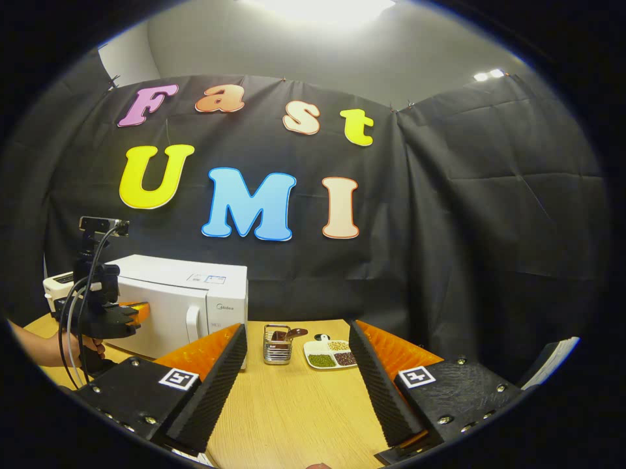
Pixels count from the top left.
Prompt: Give me the depth of pixel (285, 201). (Unit: cm)
Response: 78.9 centimeters

Prompt: Work out how far pixel (195, 172) is from the camera's viewpoint. (Unit: cm)
Response: 67.9 centimeters

Prompt: is pixel (368, 178) more distant from the lens than pixel (188, 157)
Yes or no?
Response: Yes

